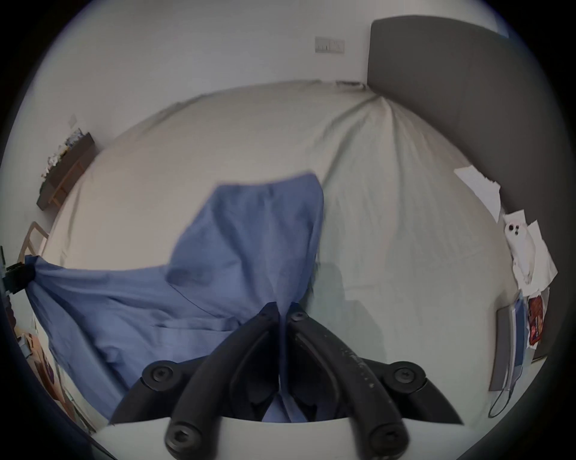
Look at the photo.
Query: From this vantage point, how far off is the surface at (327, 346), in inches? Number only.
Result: 2.4
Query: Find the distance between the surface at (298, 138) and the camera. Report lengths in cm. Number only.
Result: 31.2
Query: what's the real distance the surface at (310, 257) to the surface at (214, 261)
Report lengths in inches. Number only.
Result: 3.9
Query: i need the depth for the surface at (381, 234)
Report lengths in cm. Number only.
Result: 18.7
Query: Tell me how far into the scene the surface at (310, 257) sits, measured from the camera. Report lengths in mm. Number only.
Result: 169
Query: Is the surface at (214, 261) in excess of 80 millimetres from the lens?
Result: Yes
